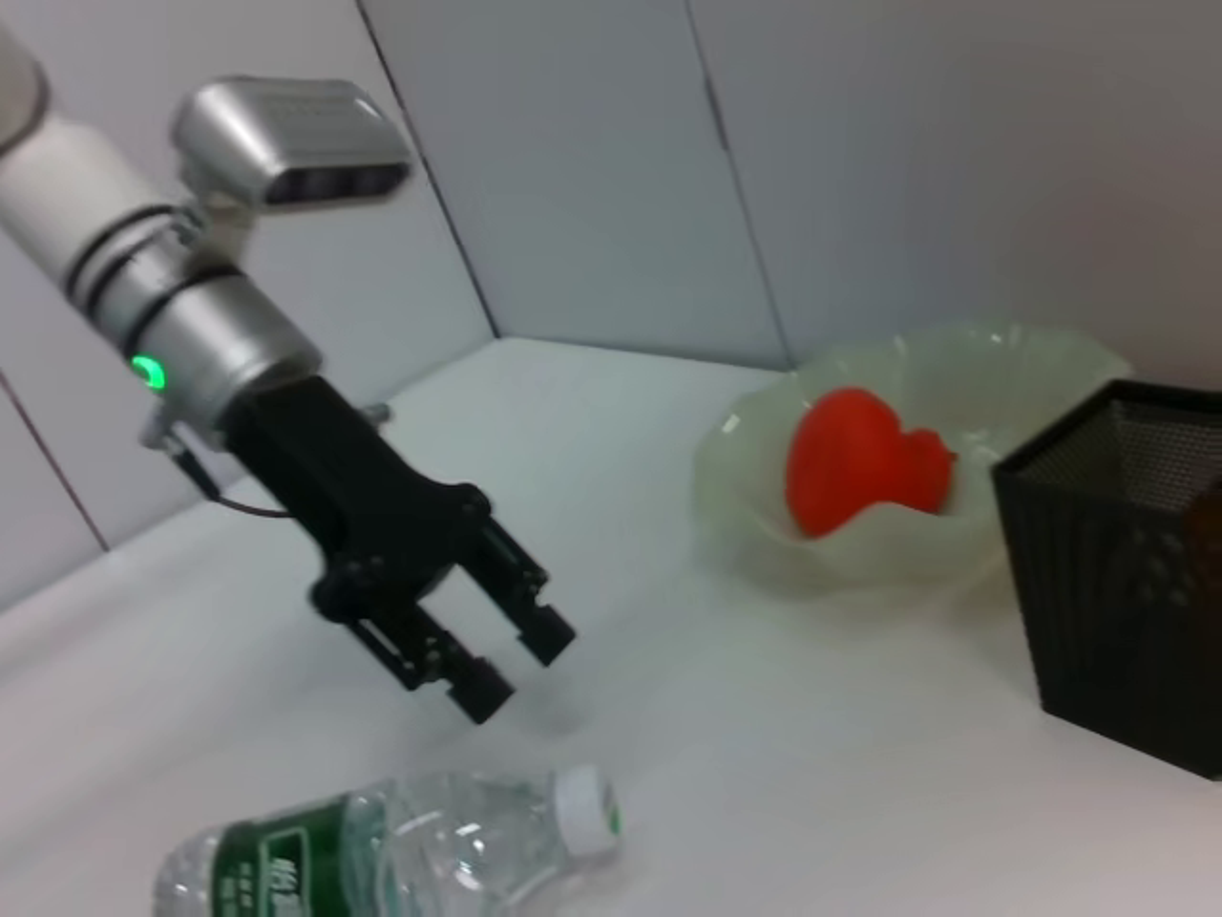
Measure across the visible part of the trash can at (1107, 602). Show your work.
Real size ≈ 12.8 cm
Endpoints: (1107, 386), (1107, 736)
Size in the image = 736 - 386 = 350 px
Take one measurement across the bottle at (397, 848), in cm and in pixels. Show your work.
Real size ≈ 17.9 cm
Endpoints: (166, 861), (618, 837)
Size in the image = √((618 - 166)² + (861 - 837)²) = 453 px
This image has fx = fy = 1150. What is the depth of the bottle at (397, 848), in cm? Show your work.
Depth = focal length · real size / size in the image = 1150 · 17.9 / 453 = 45.4 cm
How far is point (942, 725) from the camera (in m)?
0.460
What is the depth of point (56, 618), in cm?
86.6
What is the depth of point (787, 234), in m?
0.764
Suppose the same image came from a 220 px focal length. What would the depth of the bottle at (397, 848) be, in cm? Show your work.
Depth = focal length · real size / size in the image = 220 · 17.9 / 453 = 8.7 cm
